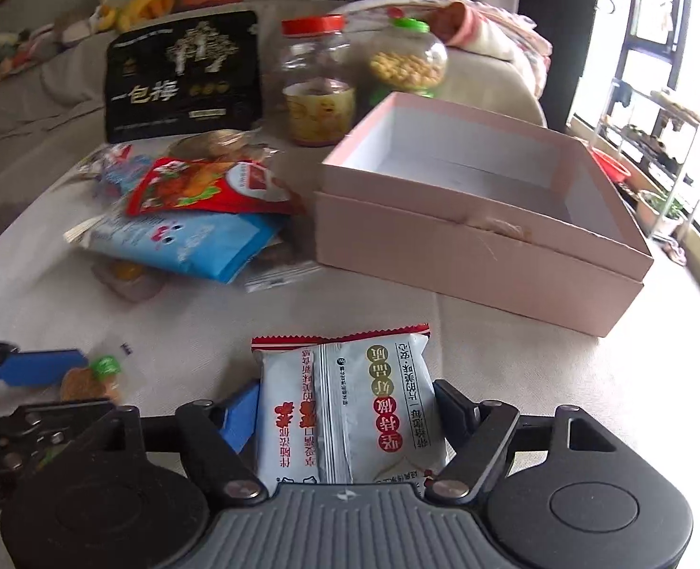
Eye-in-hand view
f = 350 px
What's the camera's distance to the spot at pixel [401, 341]? Answer: 13.6cm
What's the spatial distance between the spot at pixel [321, 518] and the spot at pixel [282, 347]? Answer: 9.2cm
Is it the case that the spot at pixel [219, 435] is closer to the camera than the spot at pixel [528, 146]? Answer: yes
Estimate the real-world distance between the spot at pixel [53, 422] and the spot at pixel [528, 146]. Answer: 40.3cm
